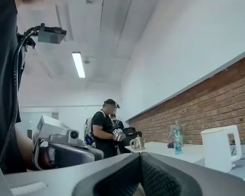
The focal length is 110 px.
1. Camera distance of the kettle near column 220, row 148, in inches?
around 13.4 in
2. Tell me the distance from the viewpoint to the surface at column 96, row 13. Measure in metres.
around 1.379 m
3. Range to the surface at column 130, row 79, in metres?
around 3.109 m
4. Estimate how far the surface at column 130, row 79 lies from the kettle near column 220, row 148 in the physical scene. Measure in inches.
around 113.7 in
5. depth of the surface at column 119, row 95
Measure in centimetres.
around 434.2 cm
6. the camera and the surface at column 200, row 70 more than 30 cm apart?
yes
